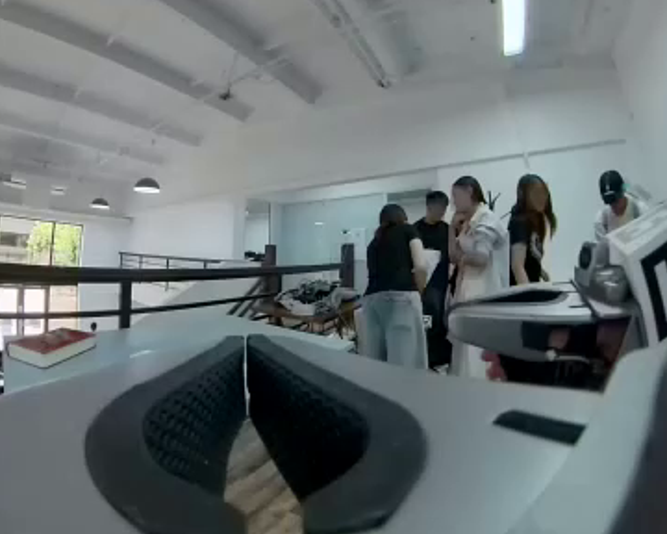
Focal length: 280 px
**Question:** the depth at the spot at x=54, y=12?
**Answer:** 1.23 m.

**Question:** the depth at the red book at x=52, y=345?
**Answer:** 0.60 m.

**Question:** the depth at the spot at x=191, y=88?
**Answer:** 3.40 m.

